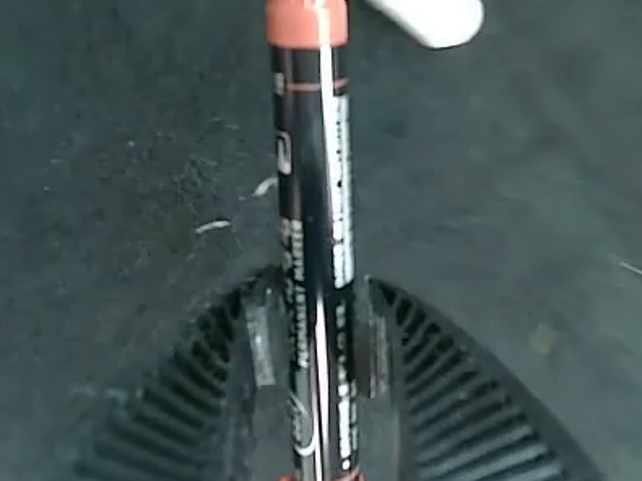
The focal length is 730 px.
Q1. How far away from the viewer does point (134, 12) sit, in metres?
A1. Point (134, 12) sits about 0.150 metres away.

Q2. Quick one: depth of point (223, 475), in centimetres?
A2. The depth is 9.2 centimetres.

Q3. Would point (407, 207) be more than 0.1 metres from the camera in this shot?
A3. yes

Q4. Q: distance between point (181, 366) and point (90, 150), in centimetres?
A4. Best guess: 6.6 centimetres.

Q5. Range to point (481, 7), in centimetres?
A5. Point (481, 7) sits about 15.8 centimetres away.

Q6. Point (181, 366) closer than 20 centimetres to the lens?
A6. yes

